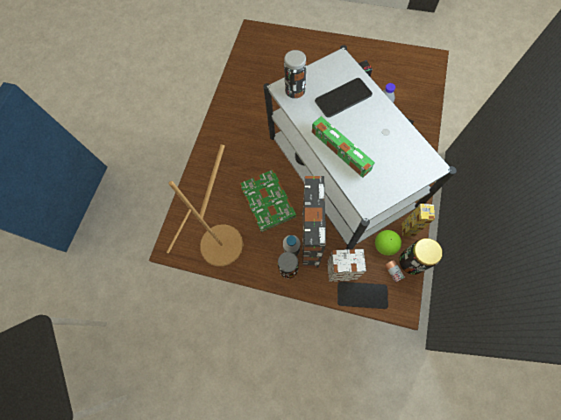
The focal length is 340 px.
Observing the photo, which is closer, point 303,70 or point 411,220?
point 303,70

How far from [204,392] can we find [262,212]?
104.0cm

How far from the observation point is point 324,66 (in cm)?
102.2

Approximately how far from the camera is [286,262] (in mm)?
971

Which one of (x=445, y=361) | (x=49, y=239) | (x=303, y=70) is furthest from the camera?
(x=49, y=239)

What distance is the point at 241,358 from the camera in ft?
5.46

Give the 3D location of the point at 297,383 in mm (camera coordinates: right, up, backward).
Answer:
(82, -834, -1613)

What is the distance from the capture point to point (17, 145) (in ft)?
4.80

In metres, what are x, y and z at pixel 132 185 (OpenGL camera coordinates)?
(-0.890, 0.150, -2.027)

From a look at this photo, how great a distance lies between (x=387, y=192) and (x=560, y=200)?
498 mm

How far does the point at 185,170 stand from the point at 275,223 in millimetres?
399

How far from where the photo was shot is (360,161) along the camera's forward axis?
0.85 m

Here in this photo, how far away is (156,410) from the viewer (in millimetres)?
1598

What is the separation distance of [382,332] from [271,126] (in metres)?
1.17

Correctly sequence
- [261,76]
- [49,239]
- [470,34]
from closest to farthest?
[261,76] < [49,239] < [470,34]

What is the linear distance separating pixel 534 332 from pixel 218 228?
96.2cm

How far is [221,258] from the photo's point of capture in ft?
3.59

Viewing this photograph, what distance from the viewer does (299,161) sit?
1.19 metres

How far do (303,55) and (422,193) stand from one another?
52.4 cm

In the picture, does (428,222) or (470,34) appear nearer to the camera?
(428,222)

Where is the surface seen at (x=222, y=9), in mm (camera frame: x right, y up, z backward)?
(-435, 1502, -2512)

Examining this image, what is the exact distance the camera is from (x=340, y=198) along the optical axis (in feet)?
3.31

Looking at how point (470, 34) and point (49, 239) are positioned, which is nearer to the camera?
point (49, 239)
